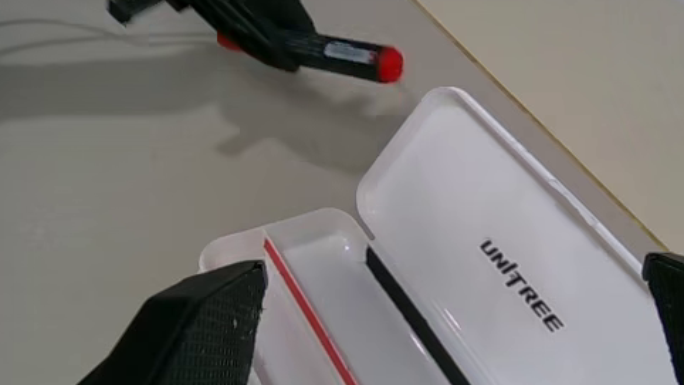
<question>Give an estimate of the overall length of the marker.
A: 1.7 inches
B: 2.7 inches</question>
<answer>B</answer>
